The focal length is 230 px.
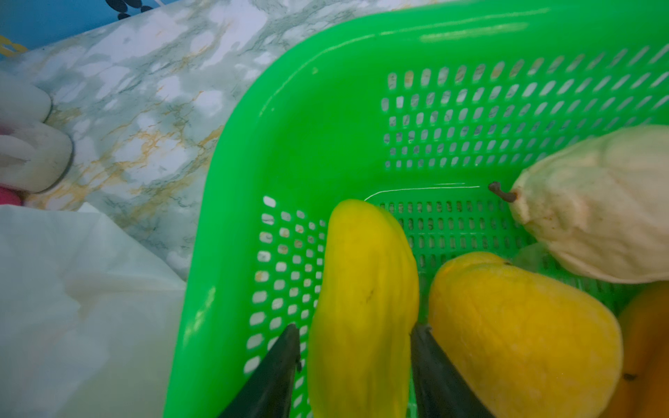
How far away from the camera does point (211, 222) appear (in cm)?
8.5

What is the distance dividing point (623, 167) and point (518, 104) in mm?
47

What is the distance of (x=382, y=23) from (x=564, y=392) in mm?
139

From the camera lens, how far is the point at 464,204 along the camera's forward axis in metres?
0.161

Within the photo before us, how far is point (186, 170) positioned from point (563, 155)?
0.274 m

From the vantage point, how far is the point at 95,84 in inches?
10.15

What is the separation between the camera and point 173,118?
0.749ft

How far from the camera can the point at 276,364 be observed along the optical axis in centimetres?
6.9

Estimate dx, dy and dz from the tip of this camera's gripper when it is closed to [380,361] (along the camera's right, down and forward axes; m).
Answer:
(0.012, 0.012, 0.003)

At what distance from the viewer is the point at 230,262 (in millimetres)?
83

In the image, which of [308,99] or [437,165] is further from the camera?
[437,165]

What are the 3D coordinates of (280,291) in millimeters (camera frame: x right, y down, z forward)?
(-32, 37, 103)

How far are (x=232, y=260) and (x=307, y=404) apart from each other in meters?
0.085

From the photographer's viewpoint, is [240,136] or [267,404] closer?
[267,404]

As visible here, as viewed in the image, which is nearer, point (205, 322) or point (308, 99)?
point (205, 322)

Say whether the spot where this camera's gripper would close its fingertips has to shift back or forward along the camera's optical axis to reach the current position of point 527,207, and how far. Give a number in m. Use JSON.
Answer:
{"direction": "forward", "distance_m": 0.022}

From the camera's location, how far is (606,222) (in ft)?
0.309

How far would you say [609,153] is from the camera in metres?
0.100

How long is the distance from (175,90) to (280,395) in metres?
0.279

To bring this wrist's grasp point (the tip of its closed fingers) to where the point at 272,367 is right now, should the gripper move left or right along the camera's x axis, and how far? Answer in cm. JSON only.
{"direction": "left", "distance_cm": 2.2}

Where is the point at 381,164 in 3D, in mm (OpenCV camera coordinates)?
(19, -23, 154)

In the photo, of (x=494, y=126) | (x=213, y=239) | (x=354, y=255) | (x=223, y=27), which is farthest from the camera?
(x=223, y=27)

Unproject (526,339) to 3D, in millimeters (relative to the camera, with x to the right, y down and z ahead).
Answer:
(60, 45, 81)

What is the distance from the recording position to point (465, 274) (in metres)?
0.102

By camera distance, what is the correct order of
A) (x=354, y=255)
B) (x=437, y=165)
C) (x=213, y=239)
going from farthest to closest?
(x=437, y=165)
(x=354, y=255)
(x=213, y=239)

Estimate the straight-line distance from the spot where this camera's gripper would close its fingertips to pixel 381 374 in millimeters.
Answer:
21

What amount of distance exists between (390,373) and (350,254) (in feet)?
0.165
